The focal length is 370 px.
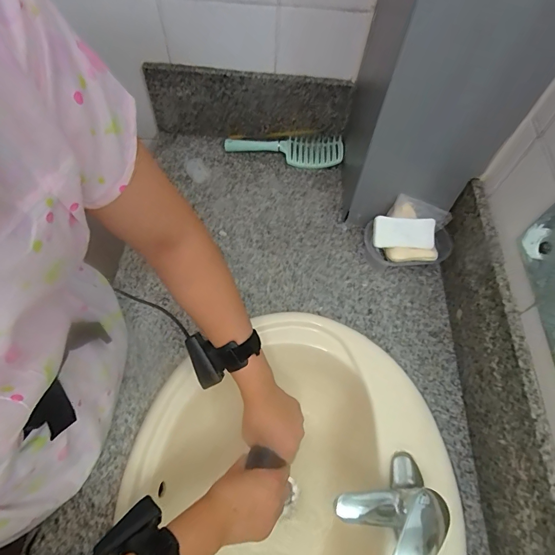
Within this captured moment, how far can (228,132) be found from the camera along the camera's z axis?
77.7 cm

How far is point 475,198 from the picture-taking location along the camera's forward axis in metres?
0.574

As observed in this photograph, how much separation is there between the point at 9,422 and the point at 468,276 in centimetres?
58.8

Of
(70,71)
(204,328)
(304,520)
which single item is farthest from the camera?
(304,520)

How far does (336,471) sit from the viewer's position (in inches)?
22.53

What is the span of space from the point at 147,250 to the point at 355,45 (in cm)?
51.2

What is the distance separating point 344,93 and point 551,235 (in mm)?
443

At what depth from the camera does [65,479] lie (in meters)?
0.424

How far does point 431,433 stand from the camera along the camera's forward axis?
525 mm

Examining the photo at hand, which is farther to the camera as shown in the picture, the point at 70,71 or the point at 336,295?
the point at 336,295

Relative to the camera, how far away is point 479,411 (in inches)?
20.41

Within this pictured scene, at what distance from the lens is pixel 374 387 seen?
1.796 ft

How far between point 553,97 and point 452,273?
283mm

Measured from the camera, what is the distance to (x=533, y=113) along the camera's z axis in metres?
0.457

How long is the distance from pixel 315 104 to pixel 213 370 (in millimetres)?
533

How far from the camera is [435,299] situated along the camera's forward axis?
0.642 meters

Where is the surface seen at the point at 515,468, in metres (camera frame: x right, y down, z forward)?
(0.285, 0.228, 0.438)

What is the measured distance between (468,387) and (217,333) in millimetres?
394

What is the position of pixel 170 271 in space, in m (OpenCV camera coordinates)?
(-0.113, -0.006, 0.388)

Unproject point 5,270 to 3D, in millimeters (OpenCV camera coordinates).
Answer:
(-174, -5, 236)

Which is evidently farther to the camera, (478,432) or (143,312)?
(143,312)

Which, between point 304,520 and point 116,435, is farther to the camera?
point 304,520

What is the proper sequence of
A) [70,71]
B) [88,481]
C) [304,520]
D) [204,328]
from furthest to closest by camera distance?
[304,520], [88,481], [204,328], [70,71]
